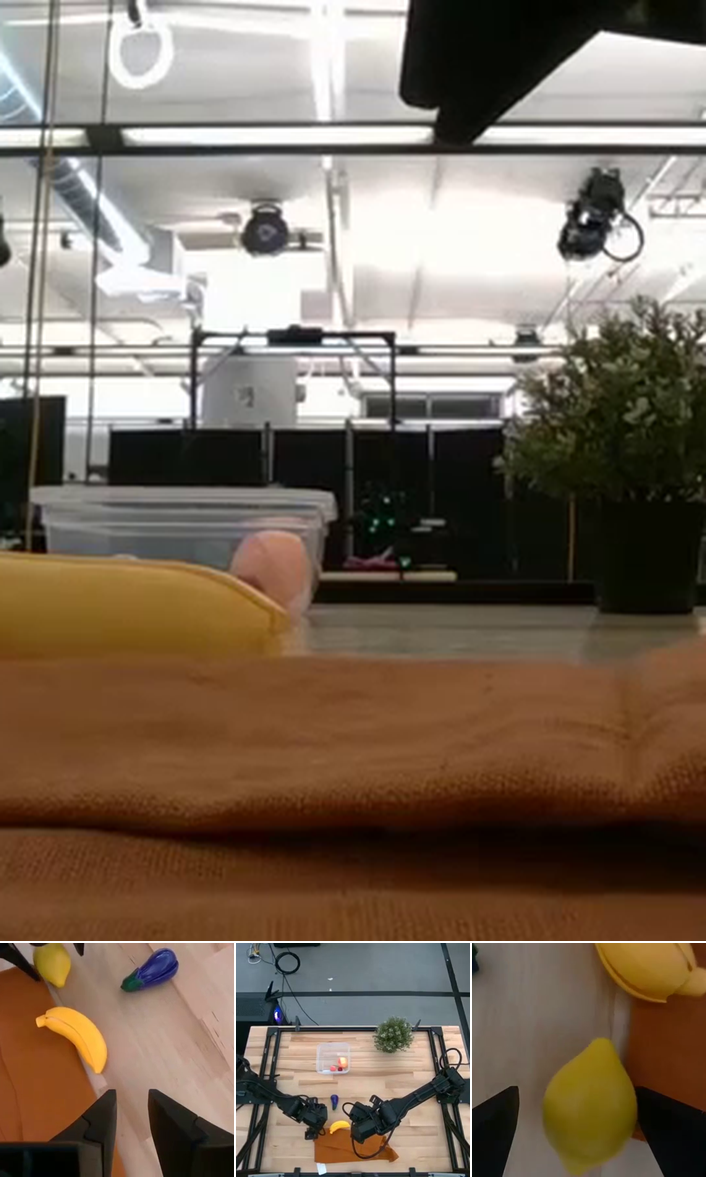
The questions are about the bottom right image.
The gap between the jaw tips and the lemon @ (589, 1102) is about 2.3 cm.
